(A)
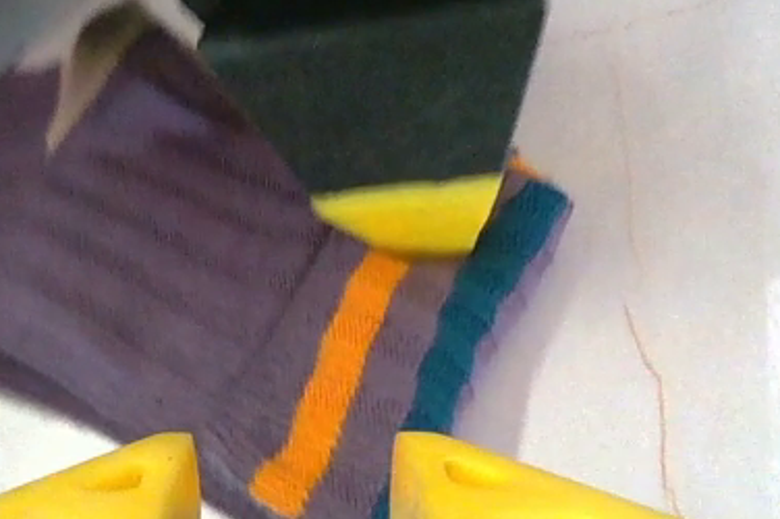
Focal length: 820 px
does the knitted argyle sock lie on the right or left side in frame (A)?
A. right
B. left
B.
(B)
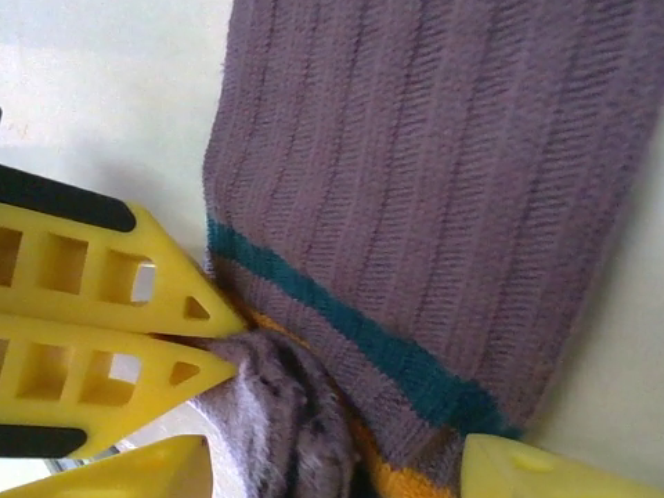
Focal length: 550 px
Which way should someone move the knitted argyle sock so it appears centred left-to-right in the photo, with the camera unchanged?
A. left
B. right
A.
